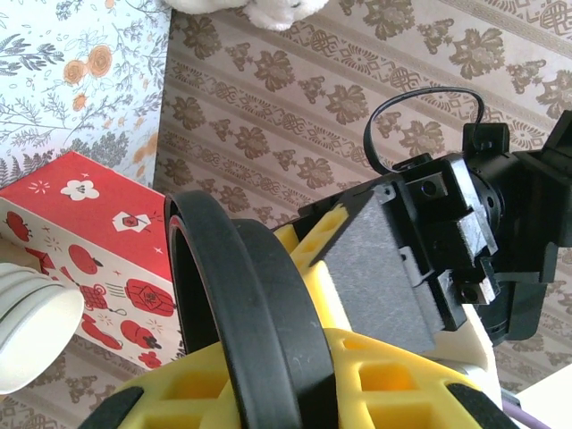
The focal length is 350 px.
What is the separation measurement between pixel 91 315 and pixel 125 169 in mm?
253

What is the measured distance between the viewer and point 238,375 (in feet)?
0.21

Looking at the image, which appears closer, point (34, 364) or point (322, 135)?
point (34, 364)

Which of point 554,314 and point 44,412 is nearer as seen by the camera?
point 44,412

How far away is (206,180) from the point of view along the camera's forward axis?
0.75 meters

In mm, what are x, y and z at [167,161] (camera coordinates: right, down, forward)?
(-261, -114, 751)

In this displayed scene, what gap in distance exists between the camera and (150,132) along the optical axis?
607mm

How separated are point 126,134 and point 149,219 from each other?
20.7 centimetres

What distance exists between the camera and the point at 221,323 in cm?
6.9

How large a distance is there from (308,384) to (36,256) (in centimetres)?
43.7

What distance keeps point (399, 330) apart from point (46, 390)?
658 mm

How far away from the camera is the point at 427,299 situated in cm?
13.7

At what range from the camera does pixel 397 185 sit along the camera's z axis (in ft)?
0.45

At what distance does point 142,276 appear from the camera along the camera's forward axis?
0.36 metres

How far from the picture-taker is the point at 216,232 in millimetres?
83

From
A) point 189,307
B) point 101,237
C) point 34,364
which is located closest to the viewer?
point 189,307

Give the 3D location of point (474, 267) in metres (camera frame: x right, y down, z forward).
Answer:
(0.072, 0.021, 0.135)

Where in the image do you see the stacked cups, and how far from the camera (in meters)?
(27, 335), 0.265 meters
